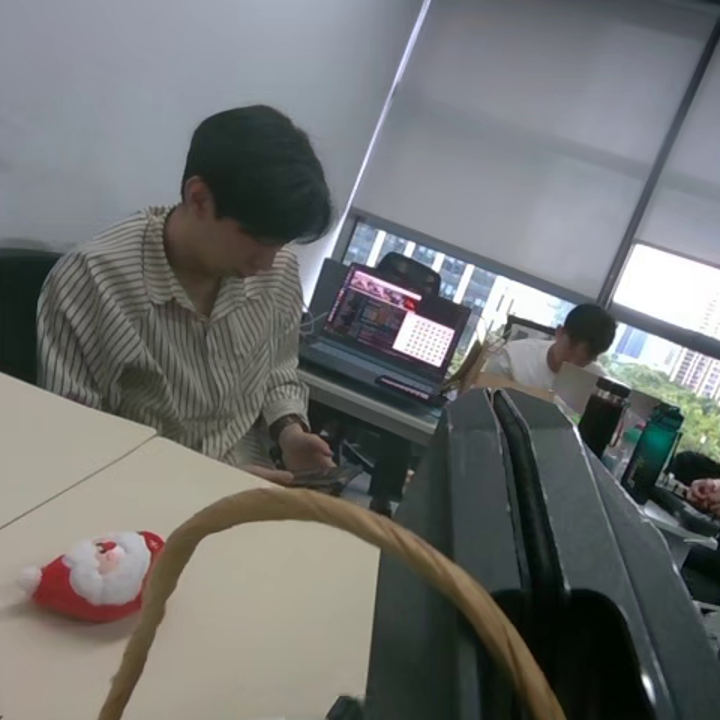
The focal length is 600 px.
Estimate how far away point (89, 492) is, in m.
0.525
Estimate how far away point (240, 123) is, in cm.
80.3
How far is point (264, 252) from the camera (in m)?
0.861
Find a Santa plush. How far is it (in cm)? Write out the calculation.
Position in the image: (93, 584)
Endpoints: (84, 540), (108, 619)
Size in pixels = √((108 - 84)² + (619 - 540)²) = 83 px
True size ≈ 5.3 cm
Distance from the camera = focal length × true size / size in pixels = 600 × 5.3 / 83 = 38.3 cm
